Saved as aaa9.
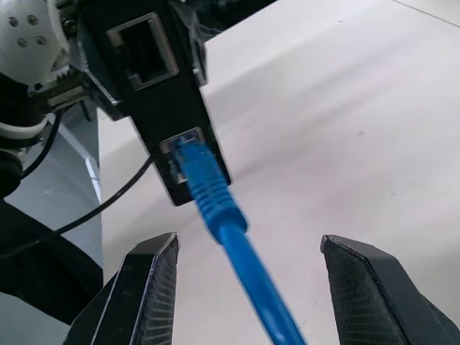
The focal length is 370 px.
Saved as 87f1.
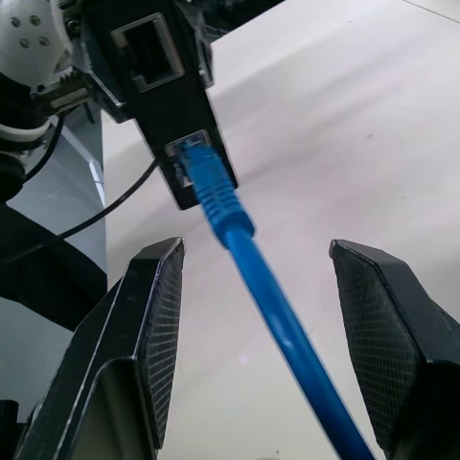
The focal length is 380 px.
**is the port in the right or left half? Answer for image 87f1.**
left

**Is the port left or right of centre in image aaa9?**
left

